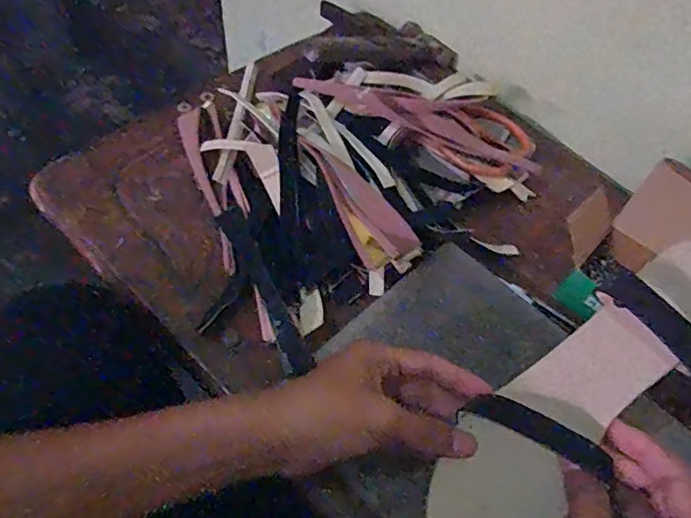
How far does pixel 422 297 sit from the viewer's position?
45.7cm

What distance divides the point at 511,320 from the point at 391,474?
0.572 feet

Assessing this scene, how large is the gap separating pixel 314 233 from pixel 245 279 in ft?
0.231

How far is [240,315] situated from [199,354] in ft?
0.146

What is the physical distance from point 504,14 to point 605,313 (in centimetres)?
40.8

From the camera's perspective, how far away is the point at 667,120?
499 millimetres

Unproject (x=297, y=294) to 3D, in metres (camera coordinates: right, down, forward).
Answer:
(-0.040, 0.030, 0.451)

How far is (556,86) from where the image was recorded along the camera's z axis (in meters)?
0.577

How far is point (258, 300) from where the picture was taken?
0.449 metres

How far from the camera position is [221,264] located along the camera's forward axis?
0.468 metres

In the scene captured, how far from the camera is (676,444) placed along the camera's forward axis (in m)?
0.402

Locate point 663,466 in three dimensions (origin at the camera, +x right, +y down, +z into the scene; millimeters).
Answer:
(167, 109, 274)

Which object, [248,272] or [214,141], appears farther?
[214,141]

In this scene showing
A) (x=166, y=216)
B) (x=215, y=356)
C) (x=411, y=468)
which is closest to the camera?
(x=411, y=468)

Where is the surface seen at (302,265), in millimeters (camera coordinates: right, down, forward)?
(-37, 6, 462)

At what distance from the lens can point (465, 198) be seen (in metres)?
0.515

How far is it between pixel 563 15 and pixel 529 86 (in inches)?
3.17

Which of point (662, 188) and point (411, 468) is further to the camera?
point (662, 188)

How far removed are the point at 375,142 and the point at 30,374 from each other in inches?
13.25

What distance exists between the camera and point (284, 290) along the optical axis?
17.82 inches

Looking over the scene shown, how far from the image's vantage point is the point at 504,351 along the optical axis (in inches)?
17.25

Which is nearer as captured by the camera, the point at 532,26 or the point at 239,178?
the point at 239,178

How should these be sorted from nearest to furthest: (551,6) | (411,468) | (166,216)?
(411,468)
(166,216)
(551,6)
